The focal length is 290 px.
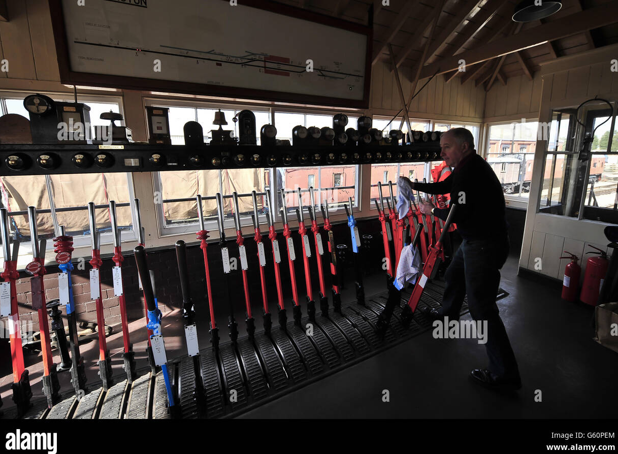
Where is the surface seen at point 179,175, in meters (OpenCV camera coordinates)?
(-1.67, -0.66, 3.67)

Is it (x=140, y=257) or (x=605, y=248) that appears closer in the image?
(x=140, y=257)

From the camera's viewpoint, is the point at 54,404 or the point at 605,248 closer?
the point at 54,404

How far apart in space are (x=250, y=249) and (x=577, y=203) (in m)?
4.61

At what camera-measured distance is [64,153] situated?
201 cm

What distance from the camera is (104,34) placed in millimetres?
1944

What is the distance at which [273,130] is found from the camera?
2.75 meters

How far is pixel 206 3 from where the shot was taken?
2176 millimetres

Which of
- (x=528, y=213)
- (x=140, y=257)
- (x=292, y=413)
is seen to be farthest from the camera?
(x=528, y=213)

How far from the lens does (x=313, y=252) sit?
437 cm

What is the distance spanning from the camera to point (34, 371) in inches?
107

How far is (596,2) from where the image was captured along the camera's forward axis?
368 centimetres

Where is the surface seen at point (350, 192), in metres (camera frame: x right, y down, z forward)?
(0.71, -0.61, 4.95)

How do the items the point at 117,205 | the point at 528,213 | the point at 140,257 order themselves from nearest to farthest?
1. the point at 140,257
2. the point at 117,205
3. the point at 528,213

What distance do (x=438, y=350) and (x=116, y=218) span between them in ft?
10.1

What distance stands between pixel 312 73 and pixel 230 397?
2.87 m

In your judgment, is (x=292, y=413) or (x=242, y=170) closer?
(x=292, y=413)

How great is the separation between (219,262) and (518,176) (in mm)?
6272

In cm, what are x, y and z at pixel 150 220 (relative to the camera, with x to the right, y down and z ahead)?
(-189, -8, 342)

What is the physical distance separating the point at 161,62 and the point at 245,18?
79cm

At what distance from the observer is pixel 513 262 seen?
525 cm

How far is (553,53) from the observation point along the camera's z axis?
14.7 feet
